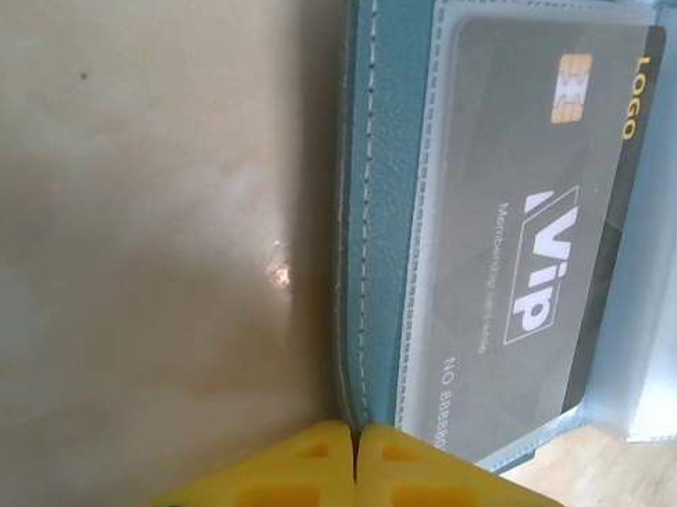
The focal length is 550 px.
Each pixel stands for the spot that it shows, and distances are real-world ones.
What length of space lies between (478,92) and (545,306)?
48 millimetres

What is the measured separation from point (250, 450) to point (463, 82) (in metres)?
0.066

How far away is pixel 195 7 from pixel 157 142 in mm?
16

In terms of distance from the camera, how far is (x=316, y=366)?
0.091m

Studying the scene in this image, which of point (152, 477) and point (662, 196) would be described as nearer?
point (152, 477)

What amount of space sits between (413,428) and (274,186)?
49 mm

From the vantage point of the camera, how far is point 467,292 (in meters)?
0.091

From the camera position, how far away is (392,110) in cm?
7.1

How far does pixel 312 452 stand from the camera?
0.081m

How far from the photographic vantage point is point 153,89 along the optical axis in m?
0.065

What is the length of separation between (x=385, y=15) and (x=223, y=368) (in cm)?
5.4

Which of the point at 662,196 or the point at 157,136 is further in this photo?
the point at 662,196

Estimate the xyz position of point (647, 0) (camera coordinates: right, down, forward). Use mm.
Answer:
(55, -45, 95)

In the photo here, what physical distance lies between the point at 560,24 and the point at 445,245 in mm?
38

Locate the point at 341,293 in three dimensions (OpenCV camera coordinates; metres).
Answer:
(0.000, 0.006, 0.082)

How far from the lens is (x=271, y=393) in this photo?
0.088m

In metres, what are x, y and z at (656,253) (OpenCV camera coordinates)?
(0.067, 0.000, 0.113)

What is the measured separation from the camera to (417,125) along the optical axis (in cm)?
7.4

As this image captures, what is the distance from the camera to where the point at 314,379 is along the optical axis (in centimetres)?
9.2

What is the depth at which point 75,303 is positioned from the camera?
6.8 centimetres
